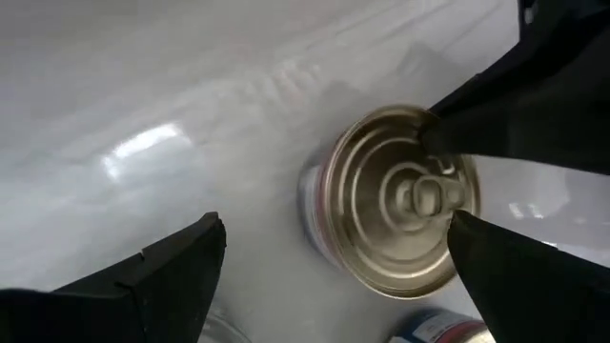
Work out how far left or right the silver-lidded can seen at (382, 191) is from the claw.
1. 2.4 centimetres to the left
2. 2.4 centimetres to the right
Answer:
2
